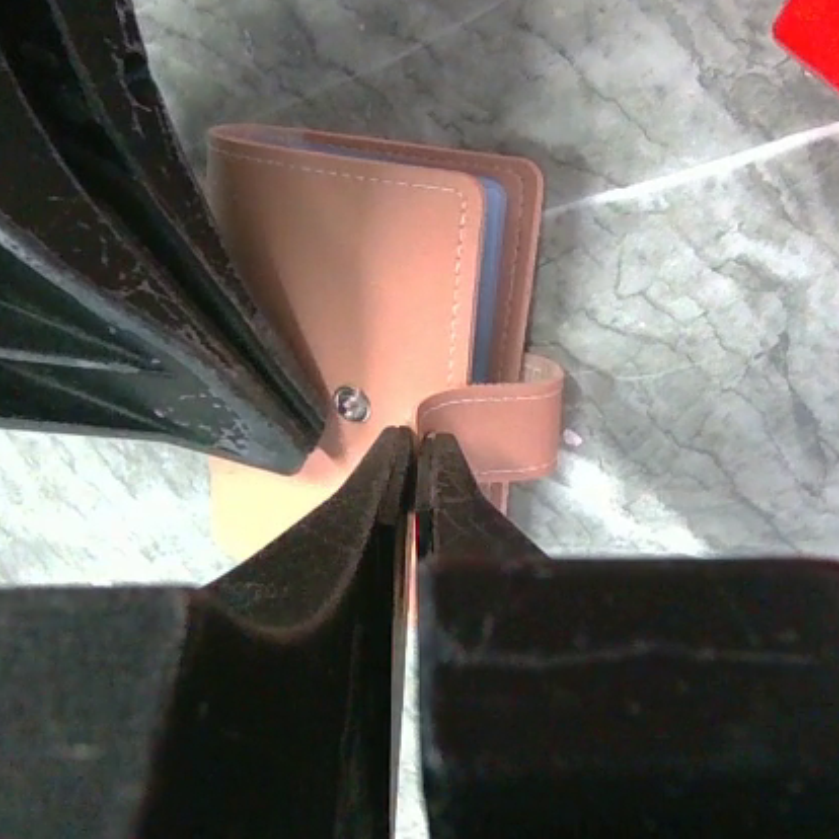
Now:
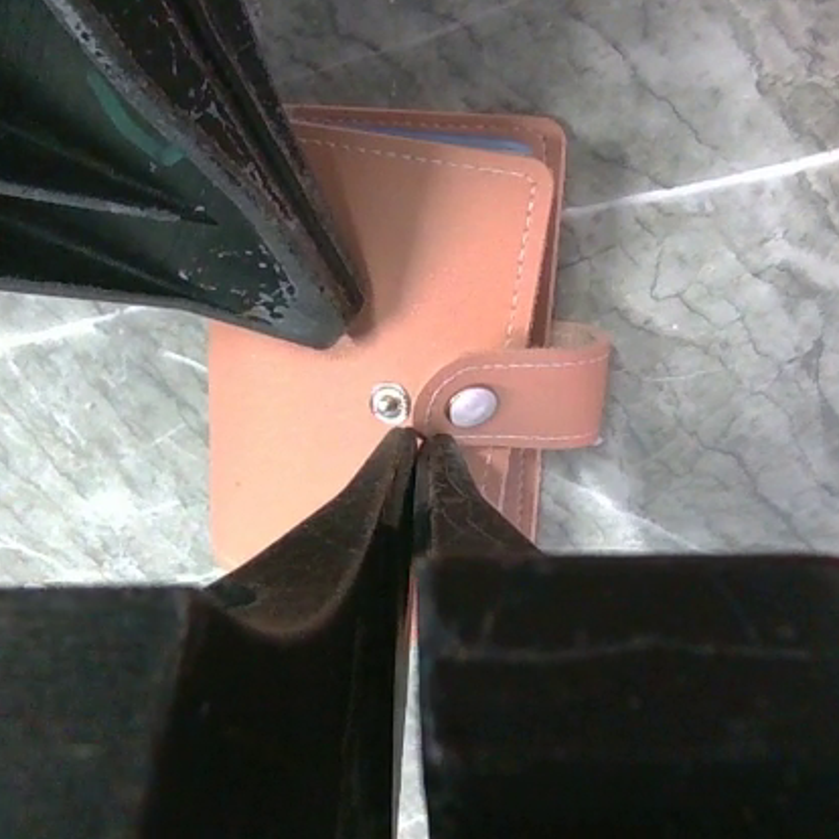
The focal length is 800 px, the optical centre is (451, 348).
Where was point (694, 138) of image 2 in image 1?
[643, 136]
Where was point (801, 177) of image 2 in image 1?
[751, 168]
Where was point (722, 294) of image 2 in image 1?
[684, 291]
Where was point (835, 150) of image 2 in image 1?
[783, 139]
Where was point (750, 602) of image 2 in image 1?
on the gripper
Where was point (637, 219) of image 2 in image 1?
[596, 220]
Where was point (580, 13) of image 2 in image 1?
[527, 24]
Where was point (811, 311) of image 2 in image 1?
[774, 304]
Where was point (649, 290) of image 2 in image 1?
[613, 289]
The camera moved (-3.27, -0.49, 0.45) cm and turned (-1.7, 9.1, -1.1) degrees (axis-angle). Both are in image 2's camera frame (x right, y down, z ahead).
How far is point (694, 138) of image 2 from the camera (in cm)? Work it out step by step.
In image 1: (643, 136)
Lens distortion: small
Corrected for the turn = (643, 136) rotated by (1.7, -9.1, 1.1) degrees = (518, 119)
Shift in x = 518 - 694 = -176 px
Pixels from centre = 518 - 451 = 67 px
Depth = (focal length * move right - pixels from centre * move ahead) / shift = (800 * (-3.27) - 67 * 0.45) / (-176) = (-2616 - 30.15) / (-176) = -2646.15 / (-176) = 15.0 cm
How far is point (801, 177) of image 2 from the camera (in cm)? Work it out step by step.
In image 1: (751, 168)
Lens distortion: small
Corrected for the turn = (751, 168) rotated by (1.7, -9.1, 1.1) degrees = (618, 156)
Shift in x = 618 - 801 = -183 px
Pixels from centre = 618 - 451 = 167 px
Depth = (focal length * move right - pixels from centre * move ahead) / shift = (800 * (-3.27) - 167 * 0.45) / (-183) = (-2616 - 75.15) / (-183) = -2691.15 / (-183) = 14.7 cm
